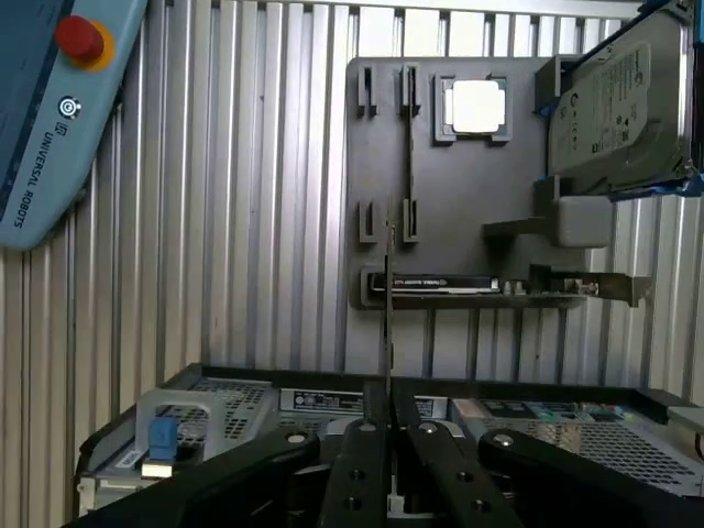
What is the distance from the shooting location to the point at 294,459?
9.6 centimetres

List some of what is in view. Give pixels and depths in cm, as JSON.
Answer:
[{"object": "hard drive", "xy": [620, 105], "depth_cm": 27.4}]

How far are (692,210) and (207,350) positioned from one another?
1.484ft

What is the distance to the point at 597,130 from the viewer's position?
0.30 metres

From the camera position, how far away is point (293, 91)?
376 millimetres

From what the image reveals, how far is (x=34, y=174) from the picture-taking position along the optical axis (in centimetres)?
34.1

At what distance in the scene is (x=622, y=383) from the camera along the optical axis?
0.39 m

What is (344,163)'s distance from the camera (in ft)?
1.25

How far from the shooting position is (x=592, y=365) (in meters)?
0.39

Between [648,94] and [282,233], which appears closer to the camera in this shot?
[648,94]

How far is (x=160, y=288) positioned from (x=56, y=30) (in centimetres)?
20.8

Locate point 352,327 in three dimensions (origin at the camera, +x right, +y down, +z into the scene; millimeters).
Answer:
(1, 51, 383)

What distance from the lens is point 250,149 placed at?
37.6cm

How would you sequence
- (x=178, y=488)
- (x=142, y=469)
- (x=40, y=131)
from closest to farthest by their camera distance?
(x=178, y=488)
(x=142, y=469)
(x=40, y=131)

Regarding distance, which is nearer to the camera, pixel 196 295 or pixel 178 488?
pixel 178 488

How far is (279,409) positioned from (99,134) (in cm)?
26.9

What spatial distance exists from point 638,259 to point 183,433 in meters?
0.40

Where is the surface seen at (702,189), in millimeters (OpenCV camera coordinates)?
(185, -42, 225)
